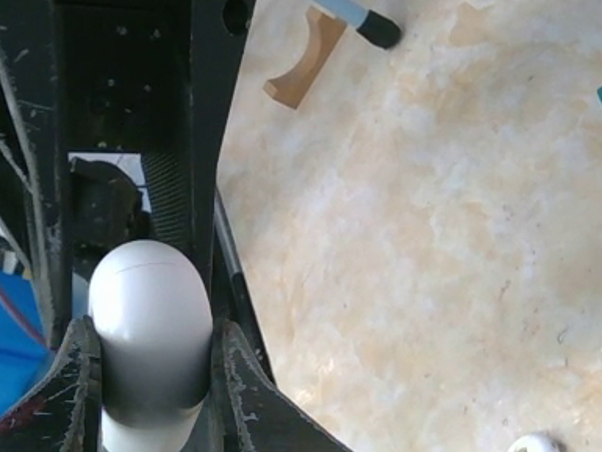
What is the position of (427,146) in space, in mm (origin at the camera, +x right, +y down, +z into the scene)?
(74, -48, 426)

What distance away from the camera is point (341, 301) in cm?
44.1

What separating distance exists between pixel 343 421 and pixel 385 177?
0.15m

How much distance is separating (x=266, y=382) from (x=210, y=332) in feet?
0.09

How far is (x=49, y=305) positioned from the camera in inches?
6.04

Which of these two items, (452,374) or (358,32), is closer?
(452,374)

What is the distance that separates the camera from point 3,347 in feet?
2.66

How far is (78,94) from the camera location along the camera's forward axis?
18.5 cm

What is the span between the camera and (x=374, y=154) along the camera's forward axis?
0.46 m

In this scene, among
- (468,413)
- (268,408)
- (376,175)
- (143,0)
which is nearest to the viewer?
(268,408)

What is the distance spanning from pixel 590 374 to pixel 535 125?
5.12 inches

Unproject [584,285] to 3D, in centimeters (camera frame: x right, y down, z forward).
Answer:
(12.1, 2.6, 31.8)

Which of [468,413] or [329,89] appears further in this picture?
[329,89]

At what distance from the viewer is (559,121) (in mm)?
358

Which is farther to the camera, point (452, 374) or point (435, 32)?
point (435, 32)

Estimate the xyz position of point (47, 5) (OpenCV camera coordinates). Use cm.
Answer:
(-5.7, -5.0, 14.5)

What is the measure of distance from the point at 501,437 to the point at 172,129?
0.23 metres

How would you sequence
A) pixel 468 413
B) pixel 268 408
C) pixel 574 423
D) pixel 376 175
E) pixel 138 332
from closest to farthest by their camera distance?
pixel 268 408 < pixel 138 332 < pixel 574 423 < pixel 468 413 < pixel 376 175

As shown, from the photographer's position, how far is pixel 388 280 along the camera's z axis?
41.4 centimetres

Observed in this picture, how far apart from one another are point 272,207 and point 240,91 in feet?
0.53

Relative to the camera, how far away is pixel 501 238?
0.36 meters

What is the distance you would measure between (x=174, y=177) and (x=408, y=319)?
0.25 metres

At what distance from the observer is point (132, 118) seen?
0.632ft
